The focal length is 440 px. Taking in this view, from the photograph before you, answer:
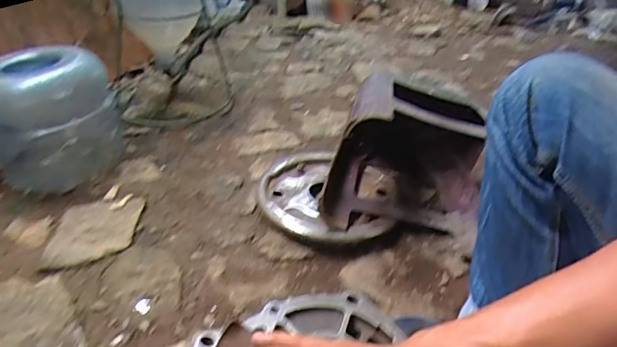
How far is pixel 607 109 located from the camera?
39.0 centimetres

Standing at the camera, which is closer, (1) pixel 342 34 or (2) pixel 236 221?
(2) pixel 236 221

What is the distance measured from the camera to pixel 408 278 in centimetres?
79.4

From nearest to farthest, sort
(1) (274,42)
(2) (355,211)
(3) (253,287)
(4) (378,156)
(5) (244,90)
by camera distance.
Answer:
(3) (253,287)
(2) (355,211)
(4) (378,156)
(5) (244,90)
(1) (274,42)

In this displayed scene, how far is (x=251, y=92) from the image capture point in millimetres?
1270

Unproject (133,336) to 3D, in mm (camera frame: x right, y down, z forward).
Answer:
(-262, 243, 668)

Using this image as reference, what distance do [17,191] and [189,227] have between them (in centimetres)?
35.4

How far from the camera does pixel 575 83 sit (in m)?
0.401

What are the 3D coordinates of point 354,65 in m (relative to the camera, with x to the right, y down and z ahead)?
(0.161, -0.376, 1.543)

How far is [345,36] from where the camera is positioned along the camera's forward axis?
5.445 ft

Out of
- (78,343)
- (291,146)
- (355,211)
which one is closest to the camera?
(78,343)

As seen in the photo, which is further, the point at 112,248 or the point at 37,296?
the point at 112,248

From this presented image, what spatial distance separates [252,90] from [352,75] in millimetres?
376

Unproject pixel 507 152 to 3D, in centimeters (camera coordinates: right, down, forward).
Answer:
(19.8, -2.1, 44.4)

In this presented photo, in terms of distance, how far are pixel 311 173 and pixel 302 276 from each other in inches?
10.65

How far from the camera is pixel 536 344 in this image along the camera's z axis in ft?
1.044

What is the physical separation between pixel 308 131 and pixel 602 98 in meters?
0.836

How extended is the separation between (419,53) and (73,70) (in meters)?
1.229

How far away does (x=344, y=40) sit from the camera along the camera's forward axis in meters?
1.653

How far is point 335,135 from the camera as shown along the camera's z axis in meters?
1.177

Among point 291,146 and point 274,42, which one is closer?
point 291,146

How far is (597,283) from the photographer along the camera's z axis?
32.0cm

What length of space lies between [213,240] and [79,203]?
28.4 centimetres
